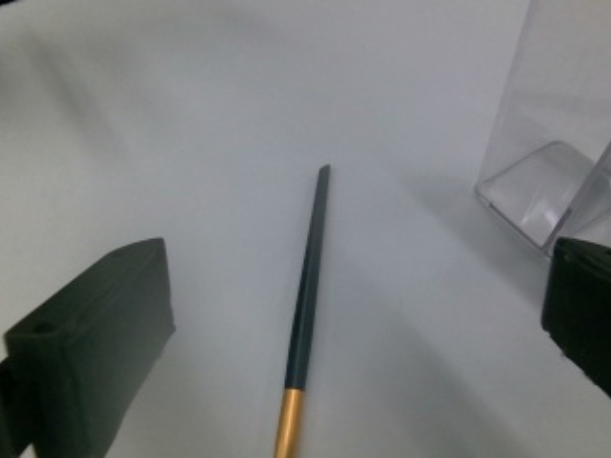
1. Please compute the straight-line distance between the pen at pixel (x=308, y=287) and the point at (x=449, y=313).
Options: 10 centimeters | 6 centimeters | 19 centimeters
6 centimeters
2. Find the distance between the point at (x=62, y=197) and the camera.
Options: 12 centimeters | 7 centimeters | 22 centimeters
22 centimeters
3. Between the point at (x=476, y=37) and the pen at pixel (x=308, y=287), which is further from where the shot was taken?
Options: the pen at pixel (x=308, y=287) | the point at (x=476, y=37)
the point at (x=476, y=37)
4. What's the depth of the point at (x=386, y=315) in this frame?
Options: 16 centimeters | 9 centimeters
16 centimeters
